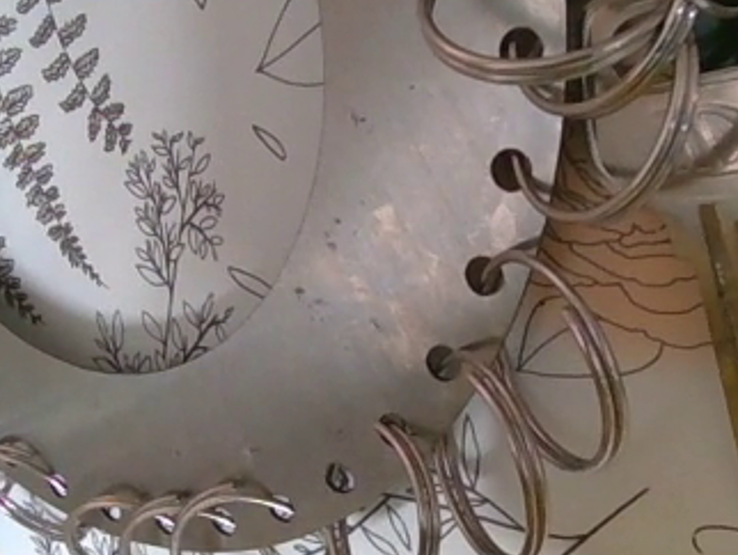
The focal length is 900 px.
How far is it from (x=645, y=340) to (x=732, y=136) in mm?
22

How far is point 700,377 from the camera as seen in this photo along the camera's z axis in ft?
0.285

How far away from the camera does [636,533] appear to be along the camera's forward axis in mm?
95

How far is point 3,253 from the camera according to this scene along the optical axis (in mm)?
145

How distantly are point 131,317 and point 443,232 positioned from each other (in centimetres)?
5.6

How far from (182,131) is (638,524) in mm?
73

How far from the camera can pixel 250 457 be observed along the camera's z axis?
4.59 inches

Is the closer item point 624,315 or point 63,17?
point 624,315

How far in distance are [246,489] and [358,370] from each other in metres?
0.025

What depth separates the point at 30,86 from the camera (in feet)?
0.428

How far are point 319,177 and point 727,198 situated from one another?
0.149 ft

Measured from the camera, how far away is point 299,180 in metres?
0.108

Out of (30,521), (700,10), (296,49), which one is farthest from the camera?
(30,521)

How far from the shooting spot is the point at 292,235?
0.110 m

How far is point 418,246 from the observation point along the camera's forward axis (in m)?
0.099

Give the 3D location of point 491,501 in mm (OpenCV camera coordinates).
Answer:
(14, 26, 104)

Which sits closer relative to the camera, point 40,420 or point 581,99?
point 581,99

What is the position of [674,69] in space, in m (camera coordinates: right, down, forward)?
(0.028, -0.019, 0.081)

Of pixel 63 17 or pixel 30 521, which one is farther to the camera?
pixel 30 521

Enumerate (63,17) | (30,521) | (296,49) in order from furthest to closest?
(30,521) > (63,17) > (296,49)

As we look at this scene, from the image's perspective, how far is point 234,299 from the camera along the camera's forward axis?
0.389ft

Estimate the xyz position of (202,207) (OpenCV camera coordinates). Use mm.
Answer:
(-22, -9, 118)
